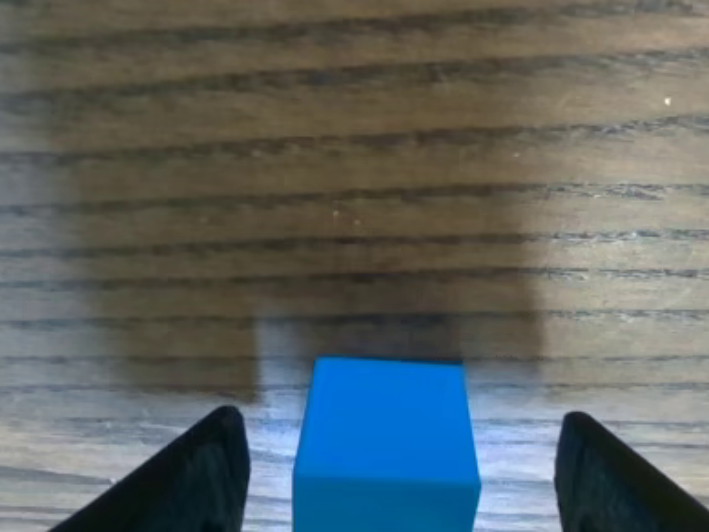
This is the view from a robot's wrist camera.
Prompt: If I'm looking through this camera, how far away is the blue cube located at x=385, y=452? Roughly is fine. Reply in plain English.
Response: In this image, the depth of the blue cube located at x=385, y=452 is roughly 9 centimeters.

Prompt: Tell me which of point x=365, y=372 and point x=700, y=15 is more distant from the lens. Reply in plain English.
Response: Depth comparison of point x=365, y=372 and point x=700, y=15: the farther is point x=365, y=372.

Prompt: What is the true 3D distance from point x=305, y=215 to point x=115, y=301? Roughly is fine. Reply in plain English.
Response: The distance from point x=305, y=215 to point x=115, y=301 is 4 centimeters.

